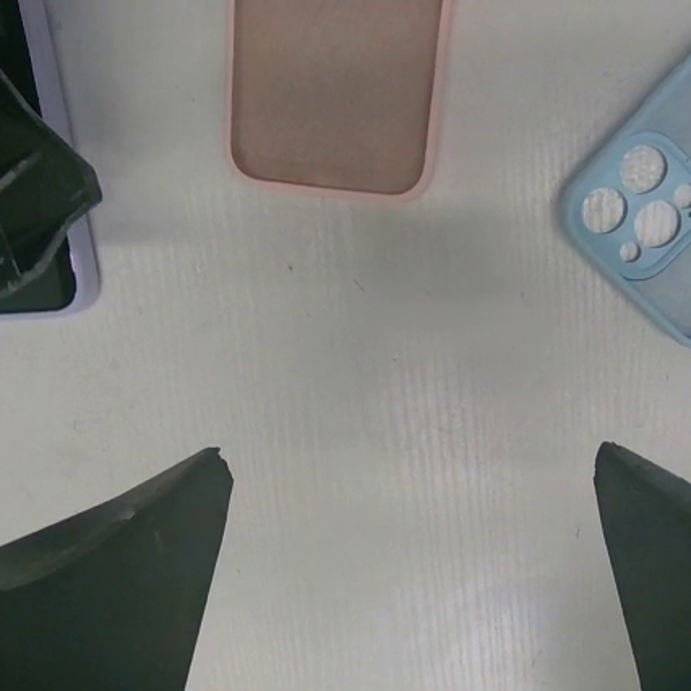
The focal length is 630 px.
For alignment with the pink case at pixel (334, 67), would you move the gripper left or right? left
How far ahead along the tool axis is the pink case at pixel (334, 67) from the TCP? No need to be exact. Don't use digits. six inches
